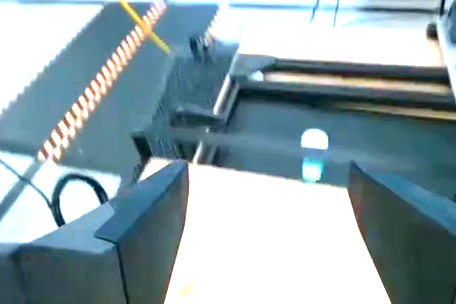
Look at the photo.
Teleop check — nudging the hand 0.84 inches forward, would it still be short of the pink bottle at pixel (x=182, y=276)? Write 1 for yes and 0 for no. 1
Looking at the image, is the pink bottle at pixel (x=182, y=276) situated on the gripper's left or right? I'd say left.
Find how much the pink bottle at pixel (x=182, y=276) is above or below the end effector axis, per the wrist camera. That's 3.3 inches down, gripper frame.
